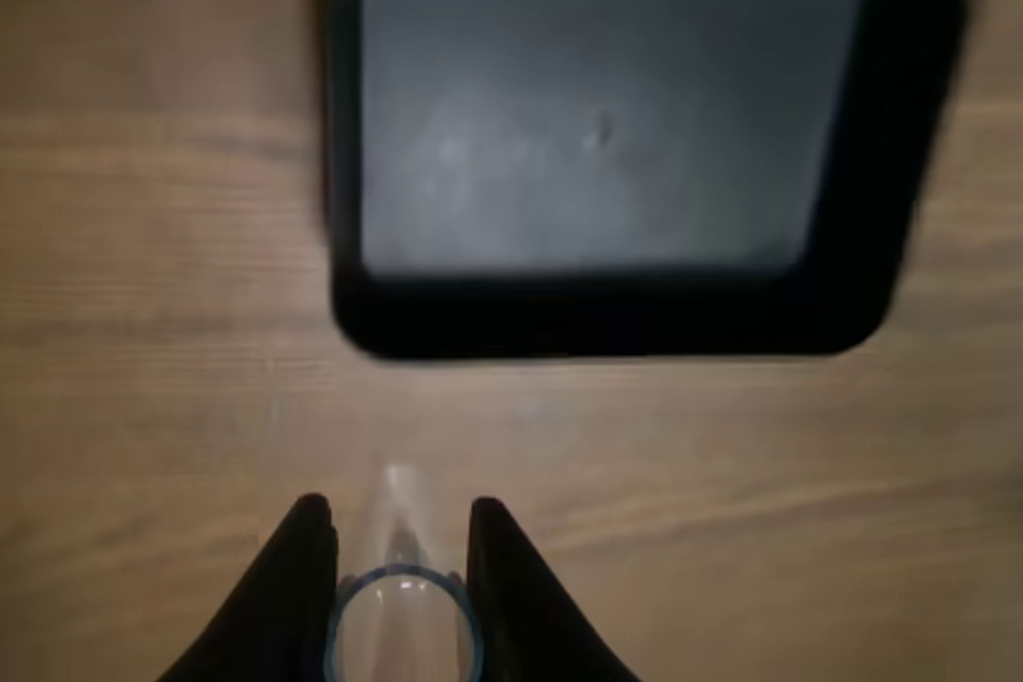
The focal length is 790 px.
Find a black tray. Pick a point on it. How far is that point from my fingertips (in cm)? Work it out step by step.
Where the fingertips would meet: pixel (398, 541), depth ≈ 9.6 cm
Black tray: pixel (637, 100), depth ≈ 26.5 cm
Forward = object depth - fingertip depth = 26.5 - 9.6 = 16.9 cm
Right of the fingertips ≈ 8.1 cm
Down from the fingertips ≈ -8.7 cm
Distance = √(forward² + right² + down²) = √(16.9² + 8.1² + (-8.7)²) = 20.7 cm
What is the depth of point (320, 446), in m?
0.31
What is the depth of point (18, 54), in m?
0.25
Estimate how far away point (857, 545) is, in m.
0.35
